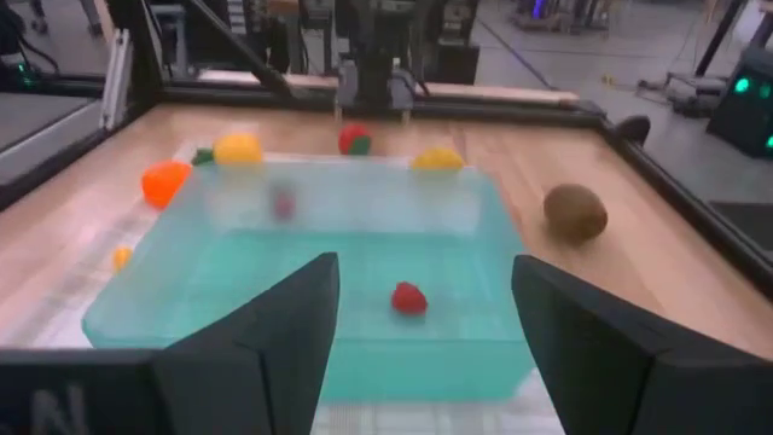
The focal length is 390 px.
Query: Would the red cherry at (408, 301) go between two walls 2 inches apart?
[a] Yes [b] No
Result: a
Query: Do you think the red cherry at (408, 301) or the orange pumpkin at (164, 175) is closer to the camera?
[a] the red cherry [b] the orange pumpkin
Result: a
